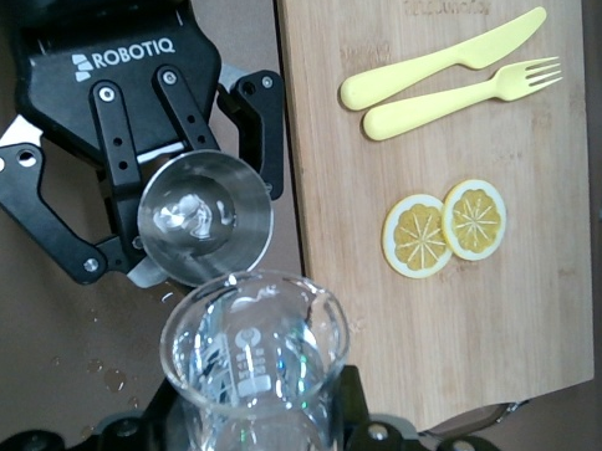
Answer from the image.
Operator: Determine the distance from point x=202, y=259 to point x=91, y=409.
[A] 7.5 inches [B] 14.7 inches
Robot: [A] 7.5 inches
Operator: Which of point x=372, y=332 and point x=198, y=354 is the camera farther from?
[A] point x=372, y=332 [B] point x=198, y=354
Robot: [A] point x=372, y=332
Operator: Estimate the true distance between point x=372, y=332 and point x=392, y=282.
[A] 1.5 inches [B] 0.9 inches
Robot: [A] 1.5 inches
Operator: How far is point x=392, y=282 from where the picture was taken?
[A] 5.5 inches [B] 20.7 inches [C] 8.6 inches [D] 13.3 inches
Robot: [D] 13.3 inches
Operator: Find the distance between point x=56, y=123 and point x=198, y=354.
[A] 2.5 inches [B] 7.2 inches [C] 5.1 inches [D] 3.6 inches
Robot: [D] 3.6 inches
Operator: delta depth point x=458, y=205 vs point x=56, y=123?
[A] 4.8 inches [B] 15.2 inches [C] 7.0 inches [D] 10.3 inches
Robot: [C] 7.0 inches
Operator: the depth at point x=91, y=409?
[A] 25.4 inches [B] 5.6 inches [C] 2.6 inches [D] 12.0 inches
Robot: [D] 12.0 inches
